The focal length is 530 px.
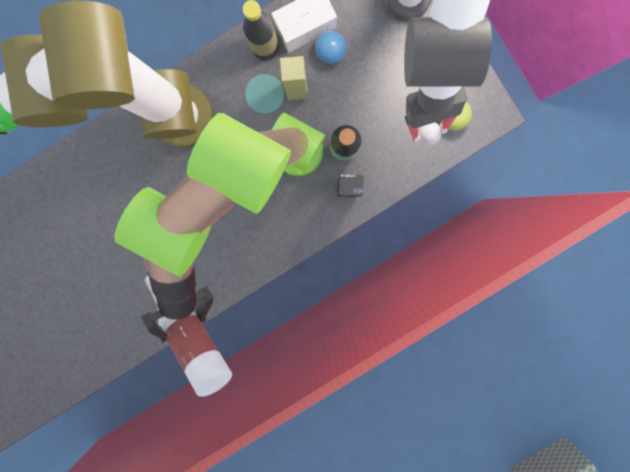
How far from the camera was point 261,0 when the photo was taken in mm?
1854

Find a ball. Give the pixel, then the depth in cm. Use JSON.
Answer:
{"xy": [330, 47], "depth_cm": 112.5}

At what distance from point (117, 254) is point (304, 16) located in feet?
2.21

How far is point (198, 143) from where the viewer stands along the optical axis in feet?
1.90

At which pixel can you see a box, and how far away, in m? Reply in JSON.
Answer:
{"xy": [350, 186], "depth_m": 1.007}

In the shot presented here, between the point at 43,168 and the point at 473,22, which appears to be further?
the point at 43,168

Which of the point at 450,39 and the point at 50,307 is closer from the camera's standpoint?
the point at 450,39

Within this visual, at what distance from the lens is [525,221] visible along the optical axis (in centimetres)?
123.4

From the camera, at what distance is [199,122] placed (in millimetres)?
1168

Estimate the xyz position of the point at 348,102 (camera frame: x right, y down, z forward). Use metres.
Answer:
(0.076, -0.301, 1.195)

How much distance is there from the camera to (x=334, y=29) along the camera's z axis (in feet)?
3.89

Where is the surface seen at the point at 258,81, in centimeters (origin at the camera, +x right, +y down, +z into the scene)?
(-12.7, -34.8, 119.2)

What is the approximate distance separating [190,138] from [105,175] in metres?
0.22

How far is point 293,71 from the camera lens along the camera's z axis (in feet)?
3.32

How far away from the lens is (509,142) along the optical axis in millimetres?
1866

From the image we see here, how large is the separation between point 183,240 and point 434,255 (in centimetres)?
97.5

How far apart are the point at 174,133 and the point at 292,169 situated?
262mm

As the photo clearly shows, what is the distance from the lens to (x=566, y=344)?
1.90m

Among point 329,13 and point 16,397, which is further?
point 16,397
